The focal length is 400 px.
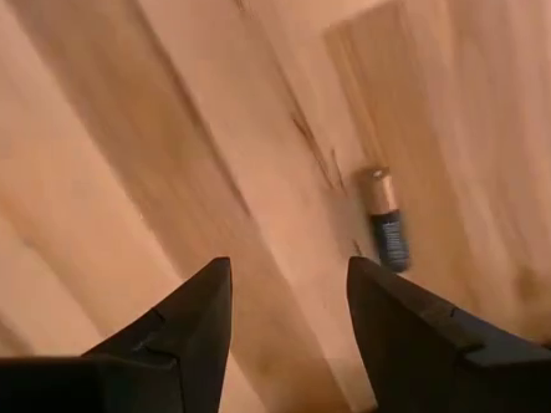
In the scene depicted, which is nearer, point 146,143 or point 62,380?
point 62,380

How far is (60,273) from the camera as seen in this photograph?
18.7 cm

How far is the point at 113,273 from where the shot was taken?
19.0 centimetres

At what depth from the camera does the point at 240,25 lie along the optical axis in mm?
152

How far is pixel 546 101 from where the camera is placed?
0.18 metres

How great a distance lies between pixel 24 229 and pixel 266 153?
11.5cm

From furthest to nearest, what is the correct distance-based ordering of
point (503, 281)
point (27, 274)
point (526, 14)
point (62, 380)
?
point (503, 281), point (27, 274), point (526, 14), point (62, 380)

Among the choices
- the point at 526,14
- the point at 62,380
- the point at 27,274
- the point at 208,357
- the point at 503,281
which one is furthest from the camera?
the point at 503,281

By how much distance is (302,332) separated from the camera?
216 millimetres

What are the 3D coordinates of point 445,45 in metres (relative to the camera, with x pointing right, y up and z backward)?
(0.068, 0.064, -0.163)

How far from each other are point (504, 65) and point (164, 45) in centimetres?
13.7

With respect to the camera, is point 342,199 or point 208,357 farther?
point 342,199

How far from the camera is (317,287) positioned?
20.5 cm

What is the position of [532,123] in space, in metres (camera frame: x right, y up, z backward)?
(0.112, 0.036, -0.180)

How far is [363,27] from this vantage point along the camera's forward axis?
15.7 cm

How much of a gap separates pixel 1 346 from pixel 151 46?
0.563 ft

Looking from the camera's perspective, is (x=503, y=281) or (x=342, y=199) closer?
(x=342, y=199)

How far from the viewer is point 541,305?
223 mm

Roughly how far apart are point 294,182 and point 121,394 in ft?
0.48

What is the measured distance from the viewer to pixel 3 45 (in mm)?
146

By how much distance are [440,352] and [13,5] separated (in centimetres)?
17.3

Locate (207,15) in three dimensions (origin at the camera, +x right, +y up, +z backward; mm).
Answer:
(-26, 71, -149)

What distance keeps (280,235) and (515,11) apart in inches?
5.18
